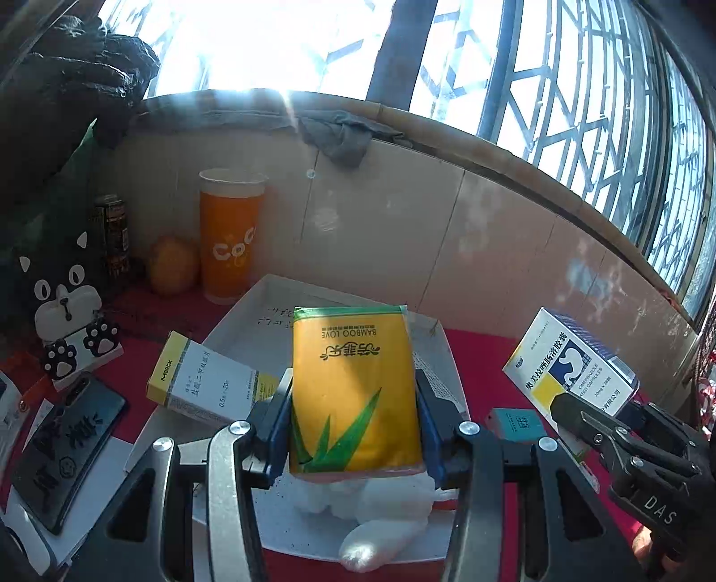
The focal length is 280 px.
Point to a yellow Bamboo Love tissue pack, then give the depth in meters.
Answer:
(354,385), 0.099 meters

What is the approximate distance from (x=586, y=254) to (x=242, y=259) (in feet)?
1.994

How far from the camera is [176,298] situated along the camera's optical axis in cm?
31.9

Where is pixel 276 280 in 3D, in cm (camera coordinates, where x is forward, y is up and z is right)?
(36.3, 3.2, -10.6)

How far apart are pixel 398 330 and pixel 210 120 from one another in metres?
0.360

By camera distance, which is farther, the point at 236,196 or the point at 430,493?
the point at 236,196

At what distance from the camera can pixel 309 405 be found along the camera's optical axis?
0.312 ft

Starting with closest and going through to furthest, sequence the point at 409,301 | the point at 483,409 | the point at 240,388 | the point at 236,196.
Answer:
the point at 240,388
the point at 236,196
the point at 483,409
the point at 409,301

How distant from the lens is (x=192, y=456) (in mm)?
66

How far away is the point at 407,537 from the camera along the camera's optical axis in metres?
0.113

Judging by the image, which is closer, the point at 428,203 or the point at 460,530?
the point at 460,530

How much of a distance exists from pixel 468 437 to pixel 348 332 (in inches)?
2.50

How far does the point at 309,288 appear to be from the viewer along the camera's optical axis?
36.9 centimetres

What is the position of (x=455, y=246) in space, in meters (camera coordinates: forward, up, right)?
(0.384, 0.085, 0.150)

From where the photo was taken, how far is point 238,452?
67mm

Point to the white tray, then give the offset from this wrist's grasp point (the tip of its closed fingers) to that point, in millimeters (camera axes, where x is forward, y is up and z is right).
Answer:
[251,314], offset (197, 22, -129)

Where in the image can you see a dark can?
(112, 233)

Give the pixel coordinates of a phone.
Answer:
(63, 452)

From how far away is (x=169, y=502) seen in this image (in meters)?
0.045

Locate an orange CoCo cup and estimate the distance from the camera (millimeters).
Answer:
(231,237), 291 millimeters

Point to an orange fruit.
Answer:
[172,264]

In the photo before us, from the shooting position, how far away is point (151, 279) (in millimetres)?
291

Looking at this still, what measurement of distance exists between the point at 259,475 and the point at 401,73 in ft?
1.769
